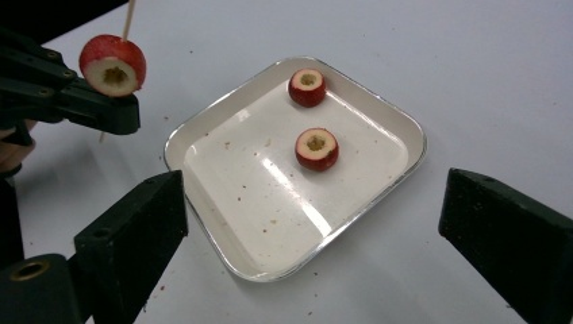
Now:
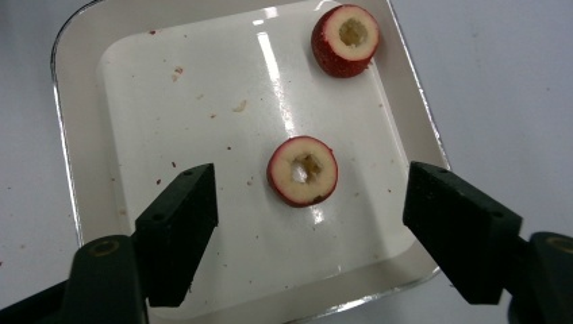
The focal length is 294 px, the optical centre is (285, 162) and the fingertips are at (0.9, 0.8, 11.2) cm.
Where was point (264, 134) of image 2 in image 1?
[287, 149]
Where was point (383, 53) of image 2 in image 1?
[330, 83]
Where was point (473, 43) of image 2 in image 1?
[380, 59]
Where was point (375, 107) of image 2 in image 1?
[342, 108]
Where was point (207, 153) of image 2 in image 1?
[260, 172]
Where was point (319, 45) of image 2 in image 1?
[294, 93]
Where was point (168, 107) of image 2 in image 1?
[229, 161]
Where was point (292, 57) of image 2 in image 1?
[285, 109]
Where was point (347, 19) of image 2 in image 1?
[302, 75]
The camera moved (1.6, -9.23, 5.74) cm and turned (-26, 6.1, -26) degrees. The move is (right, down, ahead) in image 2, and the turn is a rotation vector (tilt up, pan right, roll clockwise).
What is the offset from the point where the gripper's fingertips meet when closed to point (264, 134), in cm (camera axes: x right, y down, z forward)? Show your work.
Match in image 1: (287, 149)
Lens distortion: small
With the camera's turn undone = (287, 149) rotated by (26, -6.1, 26) degrees = (294, 2)
Parallax in y = 2 - 134 = -132 px
Pixels from centre = 2 - 162 = -160 px
Depth = (focal length · move down - pixels from centre · move ahead) / parallax = (294 · (-9.23) - (-160) · 5.74) / (-132) = (-2713.62 - (-918.4)) / (-132) = -1795.22 / (-132) = 13.6 cm
Right of the camera = (x - centre x) · depth / focal length = (264 - 285) · 13.6 / 294 = -1.0 cm
Down from the camera = (y - centre y) · depth / focal length = (134 - 162) · 13.6 / 294 = -1.3 cm
Offset = (right, down, depth) - fingertips = (-1.0, -1.3, 13.6) - (0.9, 0.8, 11.2) = (-1.9, -2.1, 2.4) cm
Between the fingers? no
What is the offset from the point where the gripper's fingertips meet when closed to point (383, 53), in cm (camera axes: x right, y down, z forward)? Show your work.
Match in image 1: (330, 83)
Lens distortion: small
With the camera's turn undone = (330, 83) rotated by (26, -6.1, 26) degrees = (377, -54)
Parallax in y = -54 - 53 = -107 px
Pixels from centre = -54 - 162 = -216 px
Depth = (focal length · move down - pixels from centre · move ahead) / parallax = (294 · (-9.23) - (-216) · 5.74) / (-107) = (-2713.62 - (-1239.84)) / (-107) = -1473.78 / (-107) = 13.8 cm
Right of the camera = (x - centre x) · depth / focal length = (383 - 285) · 13.8 / 294 = 4.6 cm
Down from the camera = (y - centre y) · depth / focal length = (53 - 162) · 13.8 / 294 = -5.1 cm
Offset = (right, down, depth) - fingertips = (4.6, -5.1, 13.8) - (0.9, 0.8, 11.2) = (3.7, -5.9, 2.6) cm
Between the fingers? no
